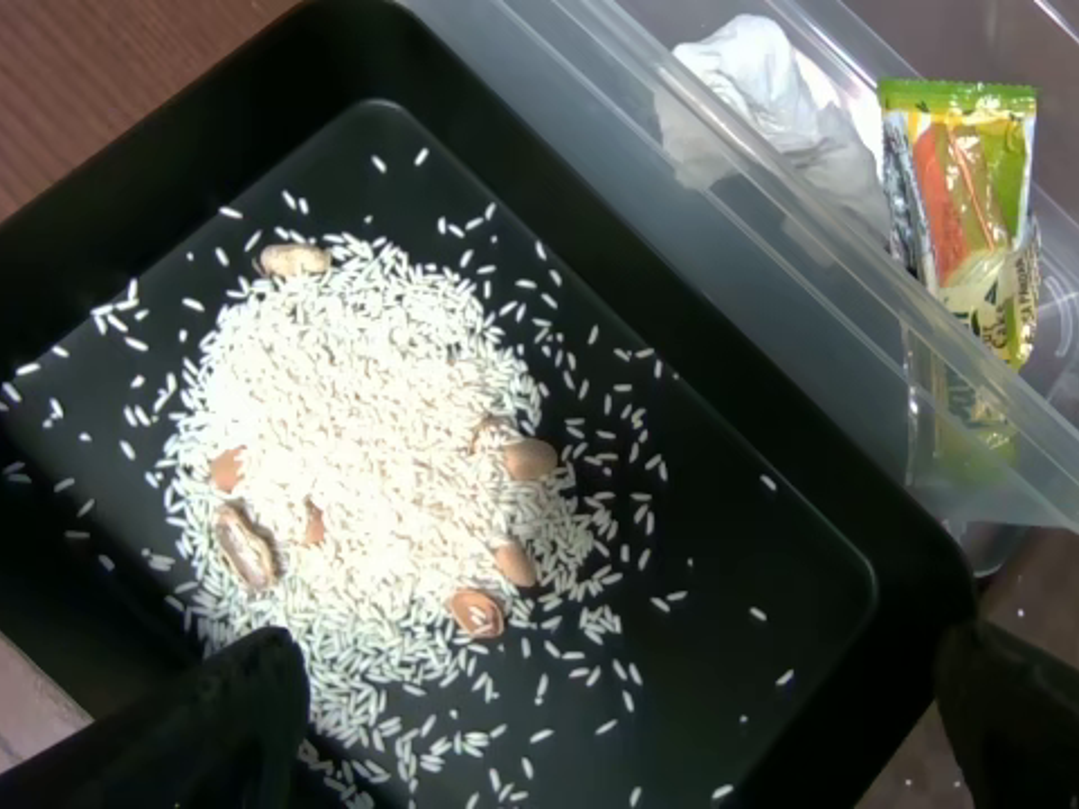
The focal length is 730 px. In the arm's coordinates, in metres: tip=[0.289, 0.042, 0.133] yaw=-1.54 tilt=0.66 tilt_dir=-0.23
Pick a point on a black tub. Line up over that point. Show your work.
Black tub: pixel (28, 293)
Where the gripper would land: (526, 588)
Error right in the image ≈ -0.144 m
Error up in the image ≈ 0.081 m
Image right, in the arm's axes = (cos(yaw), sin(yaw)) = (cos(-1.54), sin(-1.54)) = (0.031, -1.000)
Image up, in the arm's axes = (-sin(yaw), cos(yaw)) = (1.000, 0.031)
Move = error right × image right + error up × image up = -0.144 × (0.031, -1.000) + 0.081 × (1.000, 0.031) = (0.077, 0.147) m
Goal = tip + move = (0.289, 0.042) + (0.077, 0.147) = (0.366, 0.189) m
Length of the move = √(0.077² + 0.147²) = 0.166 m
Lined up already (within 0.02 m)? 0.166 ≥ 0.02, so no
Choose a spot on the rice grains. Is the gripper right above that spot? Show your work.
Rice grains: pixel (378, 450)
Where the gripper would land: (526, 588)
Error right in the image ≈ -0.047 m
Error up in the image ≈ 0.041 m
Image right, in the arm's axes = (cos(yaw), sin(yaw)) = (cos(-1.54), sin(-1.54)) = (0.031, -1.000)
Image up, in the arm's axes = (-sin(yaw), cos(yaw)) = (1.000, 0.031)
Move = error right × image right + error up × image up = -0.047 × (0.031, -1.000) + 0.041 × (1.000, 0.031) = (0.040, 0.048) m
Goal = tip + move = (0.289, 0.042) + (0.040, 0.048) = (0.329, 0.090) m
Length of the move = √(0.040² + 0.048²) = 0.062 m
Lined up (within 0.02 m)? 0.062 ≥ 0.02, so no
